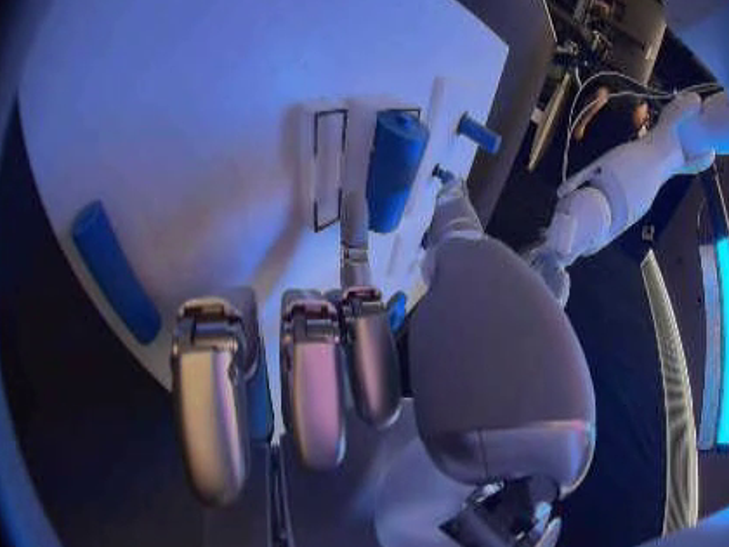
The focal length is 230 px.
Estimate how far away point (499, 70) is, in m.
0.241
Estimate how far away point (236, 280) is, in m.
0.111
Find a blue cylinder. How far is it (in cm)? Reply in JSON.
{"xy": [400, 141], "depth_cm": 11.5}
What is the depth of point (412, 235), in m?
0.269
